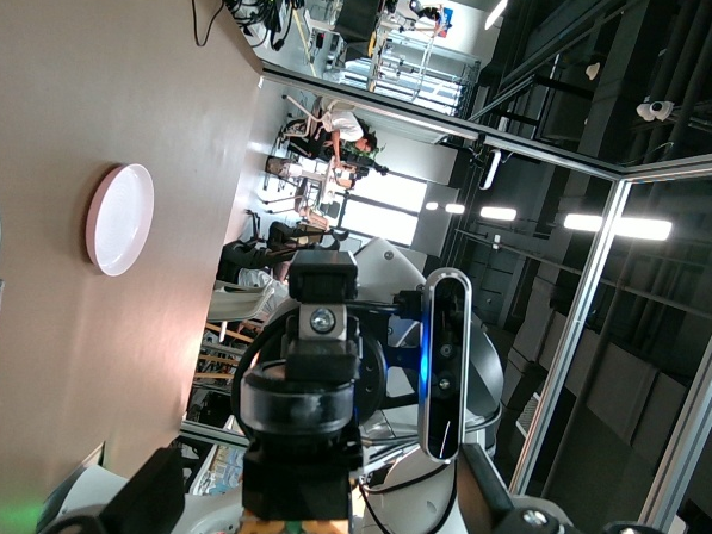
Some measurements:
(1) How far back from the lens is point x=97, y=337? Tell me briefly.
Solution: Estimated at 757 mm.
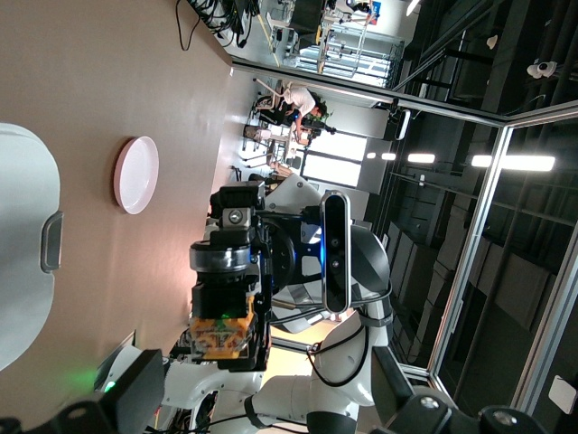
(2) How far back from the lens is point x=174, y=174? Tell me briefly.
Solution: Estimated at 1058 mm.
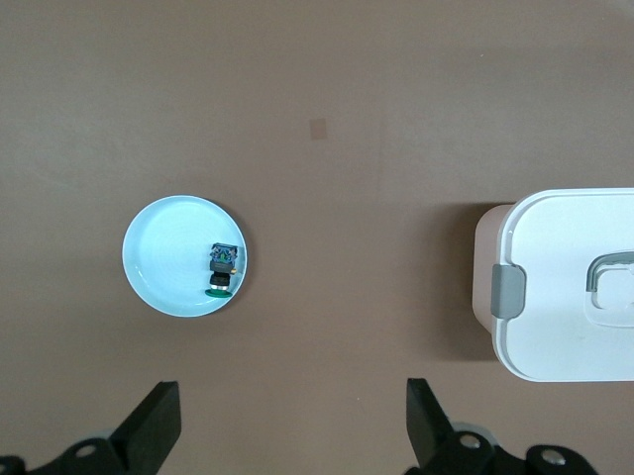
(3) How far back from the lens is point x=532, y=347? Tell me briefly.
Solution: Estimated at 452 mm.
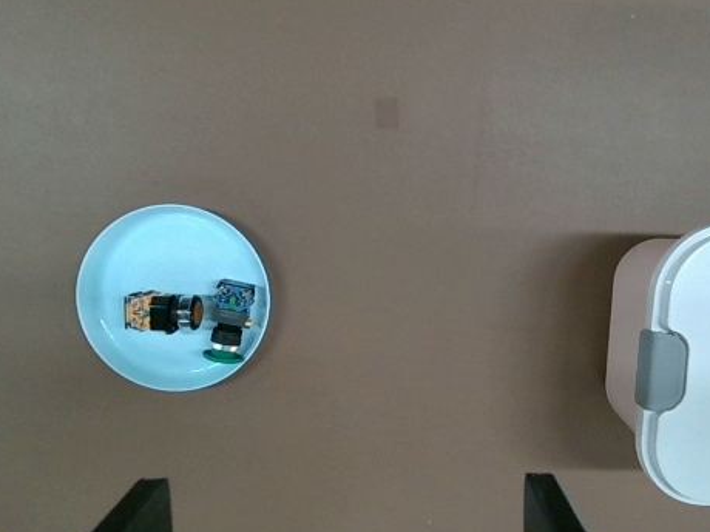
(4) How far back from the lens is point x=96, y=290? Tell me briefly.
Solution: Estimated at 597 mm.
